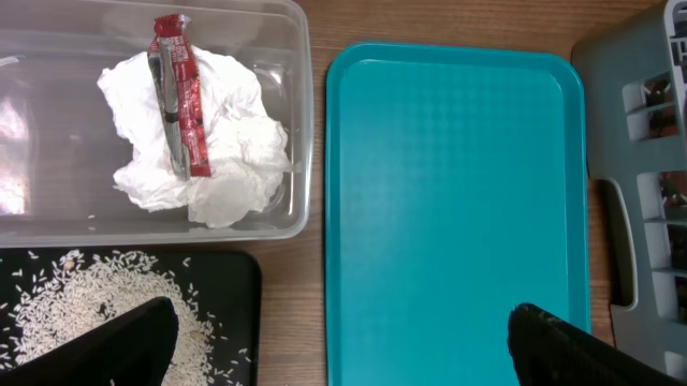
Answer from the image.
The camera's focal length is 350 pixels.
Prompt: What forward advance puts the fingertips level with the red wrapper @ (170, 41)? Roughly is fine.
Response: 8 in.

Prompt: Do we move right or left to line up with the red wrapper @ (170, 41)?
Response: Left.

